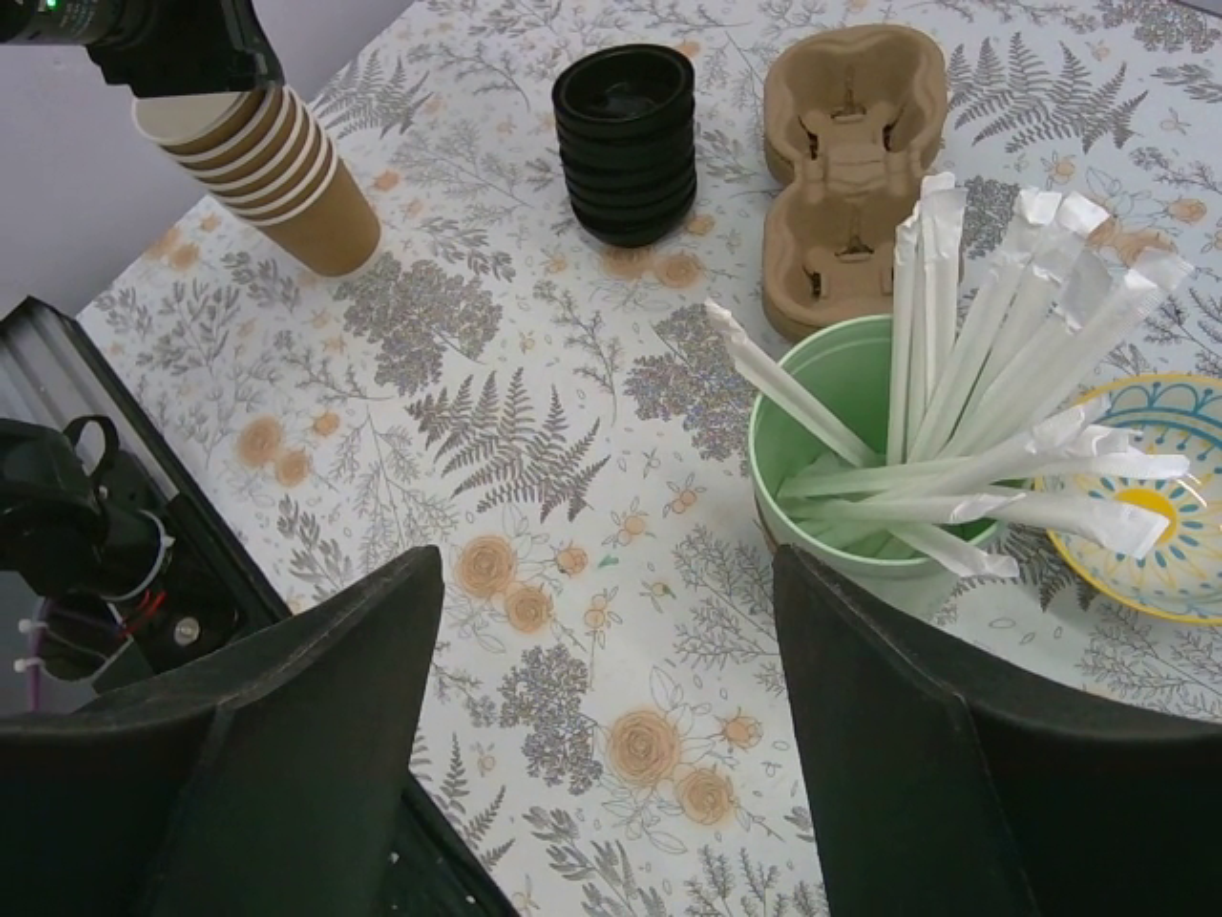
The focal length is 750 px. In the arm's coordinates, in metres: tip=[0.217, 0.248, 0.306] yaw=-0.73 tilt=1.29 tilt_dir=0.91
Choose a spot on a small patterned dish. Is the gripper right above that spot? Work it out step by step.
Small patterned dish: at (1188, 558)
Spot straight below the gripper: (743, 708)
Gap right in the image ~ 0.226 m
Gap up in the image ~ 0.064 m
Image right, in the arm's axes = (cos(yaw), sin(yaw)) = (cos(-0.73), sin(-0.73)) = (0.745, -0.667)
Image up, in the arm's axes = (-sin(yaw), cos(yaw)) = (0.667, 0.745)
Move = gap right * image right + gap up * image up = 0.226 * (0.745, -0.667) + 0.064 * (0.667, 0.745) = (0.211, -0.103) m
Goal = tip + move = (0.217, 0.248) + (0.211, -0.103) = (0.428, 0.145) m
Distance to move = sqrt(0.211**2 + (-0.103)**2) = 0.235 m
Lined up (within 0.02 m)? 0.235 >= 0.02, so no
